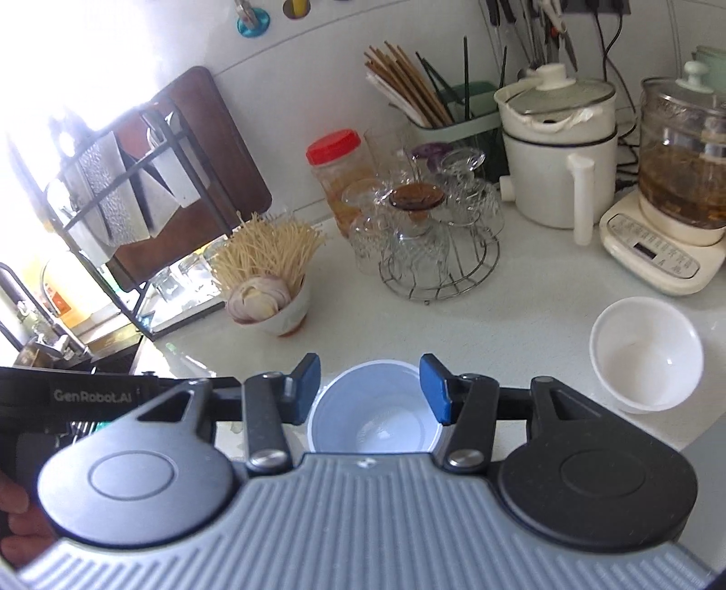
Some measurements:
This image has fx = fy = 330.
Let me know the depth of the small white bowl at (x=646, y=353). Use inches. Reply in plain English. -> The estimated depth of the small white bowl at (x=646, y=353) from the camera is 9.7 inches.
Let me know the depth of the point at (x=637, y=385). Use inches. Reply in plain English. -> The estimated depth of the point at (x=637, y=385) from the camera is 9.1 inches.
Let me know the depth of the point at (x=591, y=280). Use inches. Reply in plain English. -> The estimated depth of the point at (x=591, y=280) from the camera is 13.4 inches.
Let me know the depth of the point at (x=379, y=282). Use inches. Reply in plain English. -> The estimated depth of the point at (x=379, y=282) from the camera is 18.7 inches.
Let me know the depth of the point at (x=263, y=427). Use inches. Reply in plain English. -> The estimated depth of the point at (x=263, y=427) from the camera is 2.6 inches.
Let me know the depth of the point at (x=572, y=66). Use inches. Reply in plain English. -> The estimated depth of the point at (x=572, y=66) from the camera is 16.3 inches.
